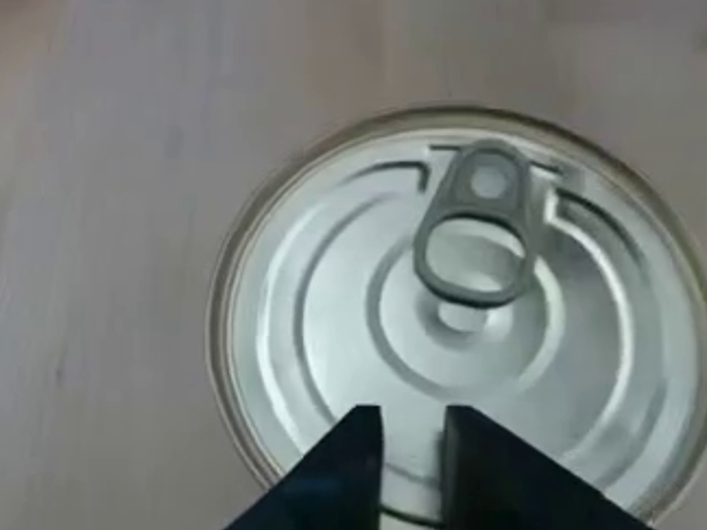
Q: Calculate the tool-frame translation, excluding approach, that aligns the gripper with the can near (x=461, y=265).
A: right by 0.4 in, then up by 0.9 in
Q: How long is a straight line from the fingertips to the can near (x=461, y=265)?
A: 1.2 in
